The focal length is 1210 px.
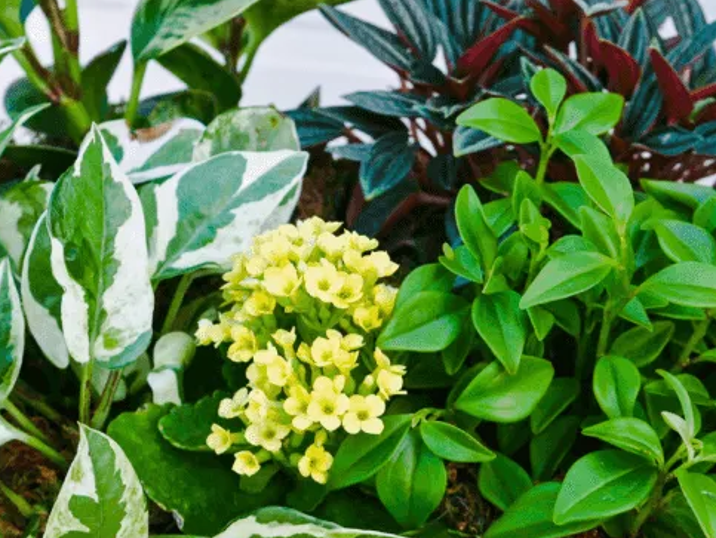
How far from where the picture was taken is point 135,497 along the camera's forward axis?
432 mm

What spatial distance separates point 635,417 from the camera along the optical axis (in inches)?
19.4

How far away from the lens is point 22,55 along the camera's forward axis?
600mm

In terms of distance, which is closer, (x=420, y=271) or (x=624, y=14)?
(x=420, y=271)

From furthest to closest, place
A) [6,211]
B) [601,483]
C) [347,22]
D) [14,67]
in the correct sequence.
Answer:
[14,67] > [347,22] > [6,211] > [601,483]

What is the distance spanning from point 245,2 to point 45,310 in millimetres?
182

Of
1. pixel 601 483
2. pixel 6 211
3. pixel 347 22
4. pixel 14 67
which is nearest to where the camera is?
pixel 601 483

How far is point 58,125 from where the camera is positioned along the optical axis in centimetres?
68

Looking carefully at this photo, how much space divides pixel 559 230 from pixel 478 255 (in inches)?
4.7

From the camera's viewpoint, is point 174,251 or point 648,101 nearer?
point 174,251

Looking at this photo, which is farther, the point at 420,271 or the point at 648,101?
the point at 648,101

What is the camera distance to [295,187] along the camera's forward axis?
525 mm

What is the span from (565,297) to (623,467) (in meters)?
0.07

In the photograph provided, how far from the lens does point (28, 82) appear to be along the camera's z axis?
2.19 ft

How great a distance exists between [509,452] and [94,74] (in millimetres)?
320

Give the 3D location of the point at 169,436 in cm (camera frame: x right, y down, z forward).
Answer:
(-8, 7, 50)

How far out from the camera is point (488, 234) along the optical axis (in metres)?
0.51

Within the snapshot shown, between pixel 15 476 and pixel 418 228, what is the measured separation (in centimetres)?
25

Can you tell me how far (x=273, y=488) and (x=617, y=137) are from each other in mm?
252

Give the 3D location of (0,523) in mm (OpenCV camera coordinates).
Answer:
(-157, 112, 521)

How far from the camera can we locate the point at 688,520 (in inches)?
19.7

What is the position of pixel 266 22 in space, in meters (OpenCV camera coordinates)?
(-0.05, -0.14, 0.70)

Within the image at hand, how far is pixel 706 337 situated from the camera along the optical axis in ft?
1.84
